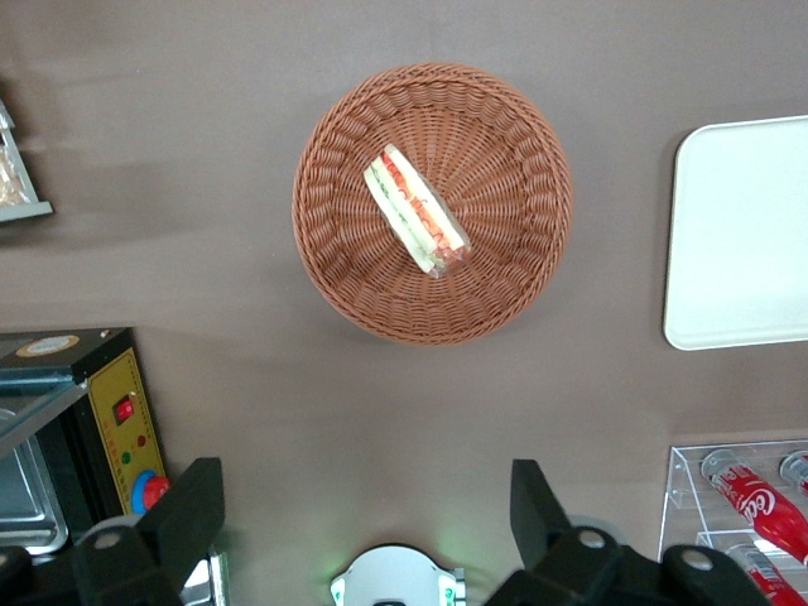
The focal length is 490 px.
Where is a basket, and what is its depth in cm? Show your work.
Pixel: (472, 135)
Edge pixels: (432, 63), (432, 344)
Size in pixels = 344 - 63 = 281 px
True size ~ 28.9 cm
Distance = focal length * true size / size in pixels = 490 * 28.9 / 281 = 50.4 cm
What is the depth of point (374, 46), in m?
0.51
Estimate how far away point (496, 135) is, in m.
0.53
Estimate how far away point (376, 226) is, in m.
0.56
